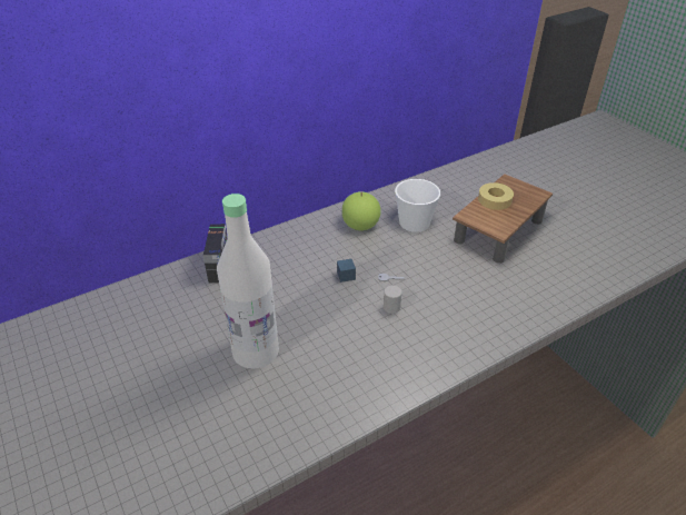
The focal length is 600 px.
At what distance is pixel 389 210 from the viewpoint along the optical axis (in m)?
1.28

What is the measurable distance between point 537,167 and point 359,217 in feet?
1.65

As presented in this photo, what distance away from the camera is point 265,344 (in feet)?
3.07

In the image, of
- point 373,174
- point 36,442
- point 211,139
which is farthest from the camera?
point 373,174

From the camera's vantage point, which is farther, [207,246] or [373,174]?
[373,174]

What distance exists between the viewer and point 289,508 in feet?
5.62

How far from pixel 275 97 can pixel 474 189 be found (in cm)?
51.0

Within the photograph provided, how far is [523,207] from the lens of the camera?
46.53 inches

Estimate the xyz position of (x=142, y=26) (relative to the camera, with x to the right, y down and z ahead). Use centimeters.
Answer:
(-38.7, -44.8, 117.0)

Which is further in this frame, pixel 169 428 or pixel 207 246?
pixel 207 246

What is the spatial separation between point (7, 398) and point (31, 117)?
545 mm

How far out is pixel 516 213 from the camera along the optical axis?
1168mm

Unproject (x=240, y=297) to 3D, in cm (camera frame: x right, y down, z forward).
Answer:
(-14.6, 5.7, 85.8)

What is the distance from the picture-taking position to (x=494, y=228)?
1131 millimetres

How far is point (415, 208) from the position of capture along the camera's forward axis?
1176 mm

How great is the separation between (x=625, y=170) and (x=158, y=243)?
44.36 inches

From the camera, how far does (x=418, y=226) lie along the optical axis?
3.986 feet
